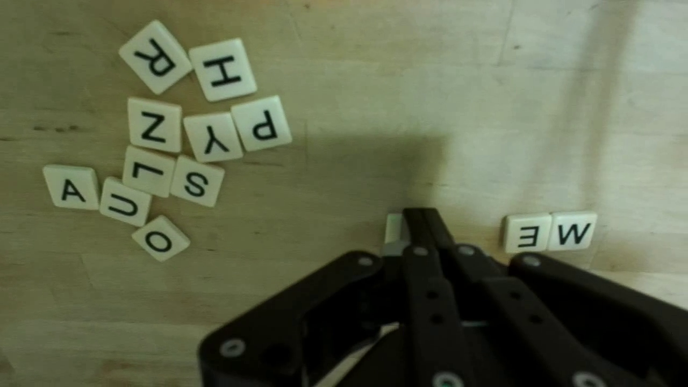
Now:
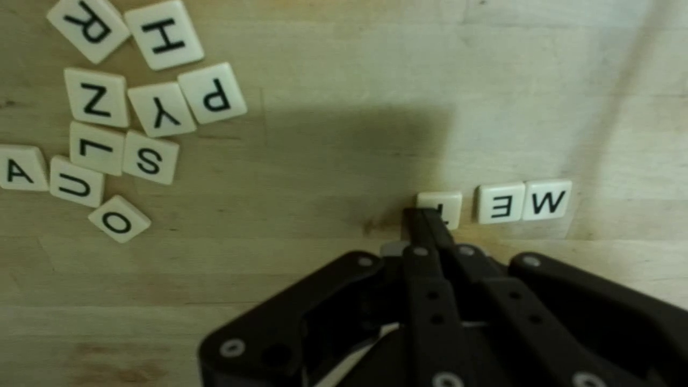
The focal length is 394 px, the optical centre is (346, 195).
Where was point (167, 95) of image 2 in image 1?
[220, 124]
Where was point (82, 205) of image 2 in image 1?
[128, 224]
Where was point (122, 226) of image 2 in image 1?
[163, 245]
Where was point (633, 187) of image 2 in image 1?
[656, 222]
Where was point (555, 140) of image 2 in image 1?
[582, 174]
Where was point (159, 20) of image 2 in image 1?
[220, 57]
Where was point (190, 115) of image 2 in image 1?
[239, 142]
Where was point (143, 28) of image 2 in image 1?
[204, 63]
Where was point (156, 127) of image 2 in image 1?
[206, 153]
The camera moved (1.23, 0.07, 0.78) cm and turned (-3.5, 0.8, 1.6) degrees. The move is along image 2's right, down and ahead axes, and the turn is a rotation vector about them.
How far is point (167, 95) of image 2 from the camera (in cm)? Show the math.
Match in image 1: (220, 124)
Lens distortion: small
With the camera's turn undone = (220, 124) rotated by (3.5, -0.8, -1.6) degrees = (210, 102)
Disparity in x = 210 − 167 = 43 px
Pixels from centre = 210 − 346 = -136 px
Depth = (focal length × move right − pixels from centre × move ahead) ÷ disparity = (394 × 1.23 − (-136) × 0.78) ÷ 43 = (484.62 − (-106.08)) ÷ 43 = 590.7 ÷ 43 = 13.7 cm
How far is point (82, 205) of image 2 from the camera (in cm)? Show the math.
Match in image 1: (128, 224)
Lens distortion: small
With the camera's turn undone = (128, 224) rotated by (3.5, -0.8, -1.6) degrees = (122, 206)
Disparity in x = 122 − 82 = 40 px
Pixels from centre = 122 − 346 = -224 px
Depth = (focal length × move right − pixels from centre × move ahead) ÷ disparity = (394 × 1.23 − (-224) × 0.78) ÷ 40 = (484.62 − (-174.72)) ÷ 40 = 659.34 ÷ 40 = 16.5 cm
